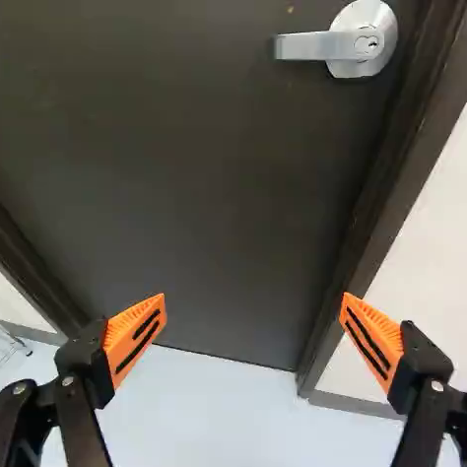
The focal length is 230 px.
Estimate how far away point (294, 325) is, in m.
0.692
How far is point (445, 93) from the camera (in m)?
0.241
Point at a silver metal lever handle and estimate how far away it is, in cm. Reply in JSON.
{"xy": [309, 46], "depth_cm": 26.8}
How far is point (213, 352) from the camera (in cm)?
93.4
